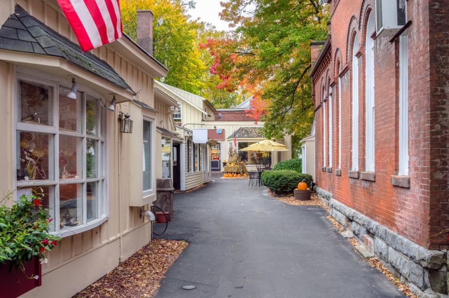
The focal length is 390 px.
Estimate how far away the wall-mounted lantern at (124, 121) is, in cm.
657.4
